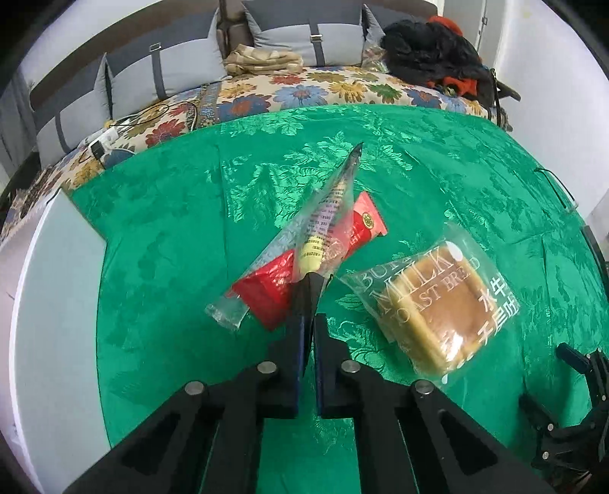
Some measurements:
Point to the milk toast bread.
(x=438, y=312)

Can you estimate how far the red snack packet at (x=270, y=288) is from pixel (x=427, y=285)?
Approx. 10.3 centimetres.

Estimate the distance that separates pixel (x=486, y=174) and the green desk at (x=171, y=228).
Approx. 44.4 centimetres.

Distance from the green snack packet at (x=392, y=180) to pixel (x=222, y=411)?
Not in frame.

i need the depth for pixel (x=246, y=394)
Approx. 6.4 centimetres.

